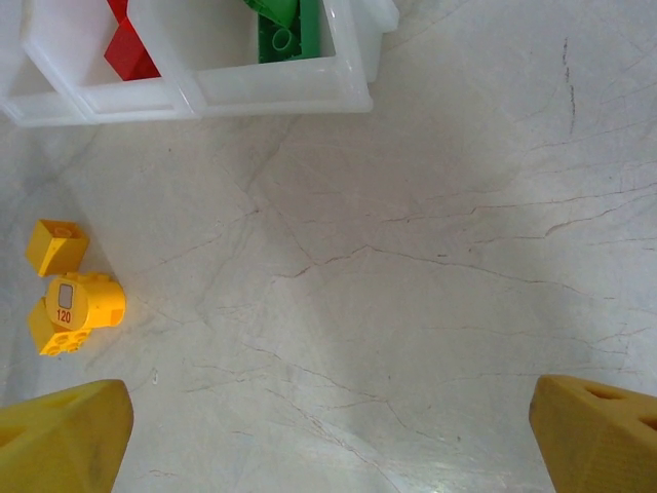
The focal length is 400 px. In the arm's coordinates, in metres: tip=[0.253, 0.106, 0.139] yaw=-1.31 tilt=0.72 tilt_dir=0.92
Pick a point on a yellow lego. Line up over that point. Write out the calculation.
Yellow lego: pixel (58, 243)
Where the gripper would land: (448, 336)
Offset right in the picture: about -0.318 m
Offset up in the picture: about 0.063 m
Picture right, in the arm's axes = (cos(yaw), sin(yaw)) = (cos(-1.31), sin(-1.31)) = (0.258, -0.966)
Picture up, in the arm's axes = (-sin(yaw), cos(yaw)) = (0.966, 0.258)
Move = offset right * picture right + offset up * picture up = -0.318 * (0.258, -0.966) + 0.063 * (0.966, 0.258) = (-0.021, 0.323) m
Goal = tip + move = (0.253, 0.106) + (-0.021, 0.323) = (0.232, 0.429) m
Length of the move = sqrt((-0.021)^2 + 0.323^2) = 0.324 m
Lined up before the move (within 0.02 m)? 0.324 >= 0.02, so no
